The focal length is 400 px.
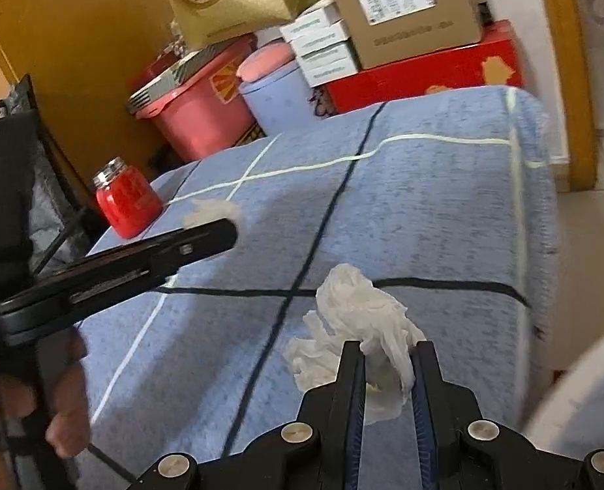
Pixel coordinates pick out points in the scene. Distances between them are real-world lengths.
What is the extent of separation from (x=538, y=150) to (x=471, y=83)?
1.499 ft

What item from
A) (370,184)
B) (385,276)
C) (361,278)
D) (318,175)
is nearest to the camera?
(361,278)

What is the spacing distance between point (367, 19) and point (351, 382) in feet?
2.419

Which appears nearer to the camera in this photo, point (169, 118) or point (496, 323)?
point (496, 323)

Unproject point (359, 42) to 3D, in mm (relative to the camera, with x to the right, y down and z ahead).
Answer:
(95, -395, 707)

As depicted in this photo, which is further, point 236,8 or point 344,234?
point 236,8

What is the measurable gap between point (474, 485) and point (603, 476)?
26 millimetres

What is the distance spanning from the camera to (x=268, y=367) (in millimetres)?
236

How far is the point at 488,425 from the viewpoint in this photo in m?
0.074

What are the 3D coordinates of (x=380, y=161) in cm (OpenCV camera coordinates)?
(6.7, -7.4, 34.3)

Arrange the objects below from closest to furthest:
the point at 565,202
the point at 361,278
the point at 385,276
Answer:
the point at 361,278 → the point at 385,276 → the point at 565,202

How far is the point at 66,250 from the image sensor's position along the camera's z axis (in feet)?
2.173

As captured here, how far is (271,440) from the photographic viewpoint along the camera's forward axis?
77 mm

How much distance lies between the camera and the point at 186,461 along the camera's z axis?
0.235 feet

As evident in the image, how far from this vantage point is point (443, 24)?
61.9cm

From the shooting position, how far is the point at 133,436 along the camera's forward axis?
9.81 inches

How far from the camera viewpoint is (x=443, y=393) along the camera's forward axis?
0.288 feet

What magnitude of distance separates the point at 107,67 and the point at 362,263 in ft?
3.087

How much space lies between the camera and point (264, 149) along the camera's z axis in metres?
0.520

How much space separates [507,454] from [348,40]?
0.798 m

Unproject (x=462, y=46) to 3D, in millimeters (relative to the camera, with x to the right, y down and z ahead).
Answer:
(278, -372, 634)

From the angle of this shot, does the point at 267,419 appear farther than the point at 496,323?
Yes

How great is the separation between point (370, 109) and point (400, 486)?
0.414m
